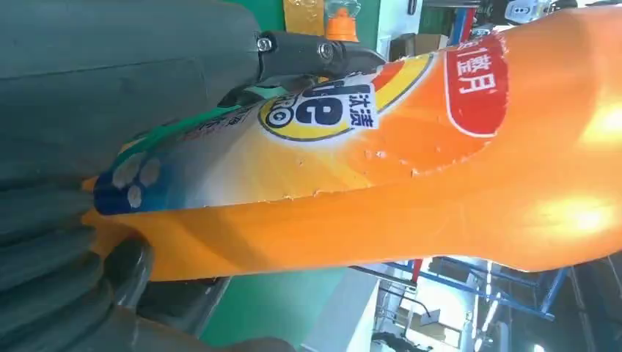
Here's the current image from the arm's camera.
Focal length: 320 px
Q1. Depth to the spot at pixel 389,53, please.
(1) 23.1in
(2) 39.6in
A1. 2

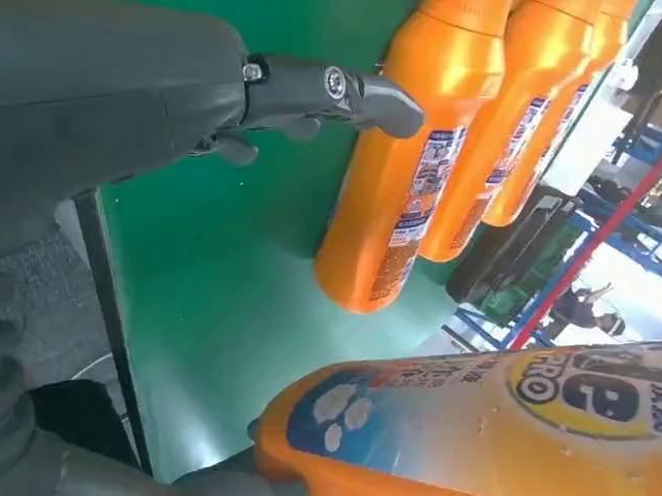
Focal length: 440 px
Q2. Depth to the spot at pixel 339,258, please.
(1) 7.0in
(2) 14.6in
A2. 2

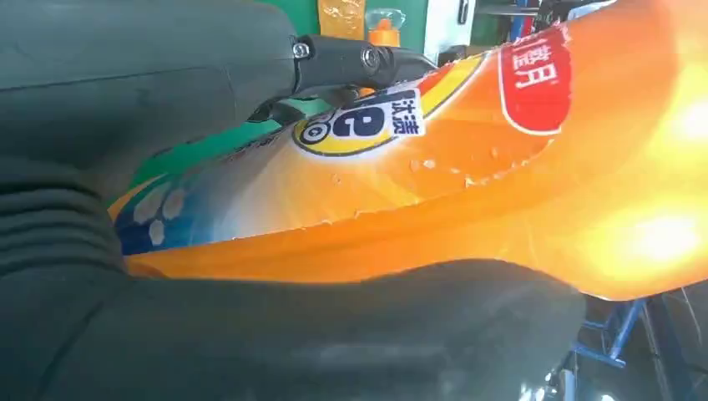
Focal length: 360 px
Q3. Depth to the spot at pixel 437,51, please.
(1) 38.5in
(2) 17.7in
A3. 1

